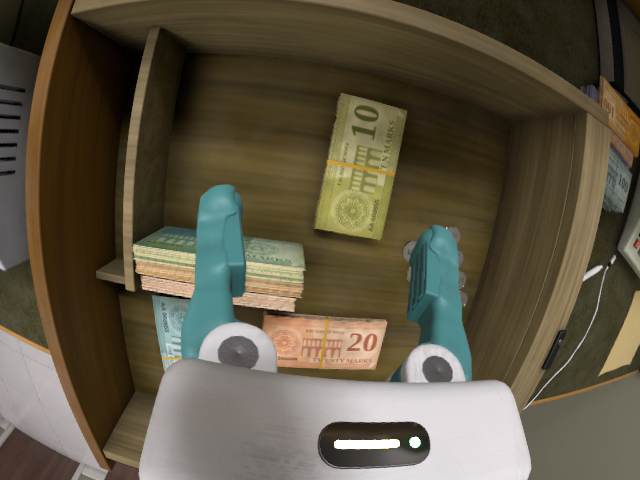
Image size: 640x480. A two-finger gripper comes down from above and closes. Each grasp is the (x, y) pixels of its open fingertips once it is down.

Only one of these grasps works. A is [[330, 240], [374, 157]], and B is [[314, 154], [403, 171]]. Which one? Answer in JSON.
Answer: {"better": "B", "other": "finger_hits_object"}

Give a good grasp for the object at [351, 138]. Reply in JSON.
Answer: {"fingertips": [[313, 158], [401, 177]]}

